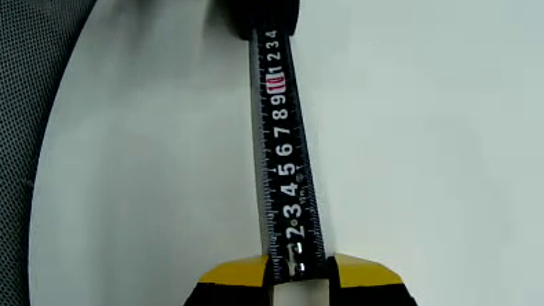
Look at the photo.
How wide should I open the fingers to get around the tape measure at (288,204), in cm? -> ~2 centimetres.
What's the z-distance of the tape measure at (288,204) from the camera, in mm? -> ~121 millimetres.
